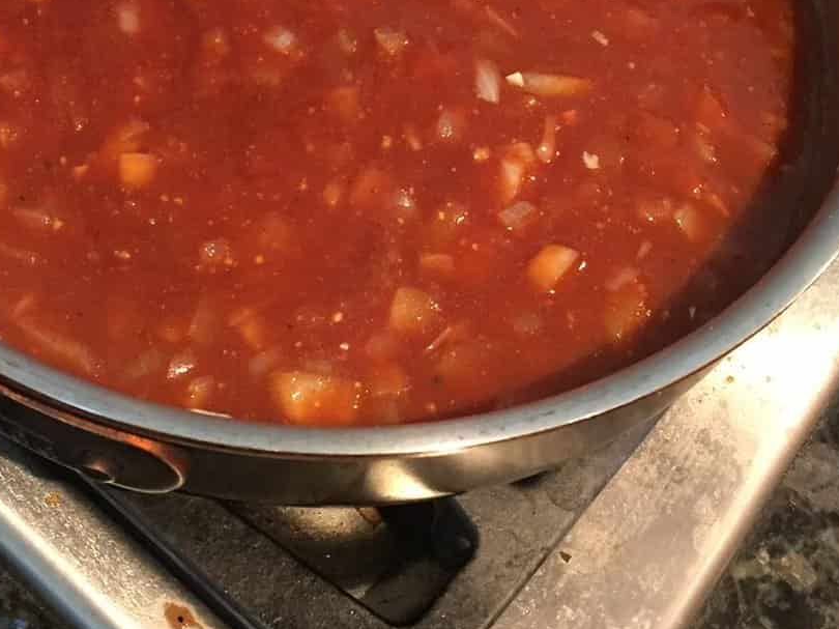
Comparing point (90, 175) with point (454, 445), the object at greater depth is point (90, 175).
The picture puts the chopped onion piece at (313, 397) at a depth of 0.549 m.
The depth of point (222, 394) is 0.550 m.
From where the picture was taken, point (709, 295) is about 0.575 m away.
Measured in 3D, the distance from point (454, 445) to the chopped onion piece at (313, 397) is 0.074 m.
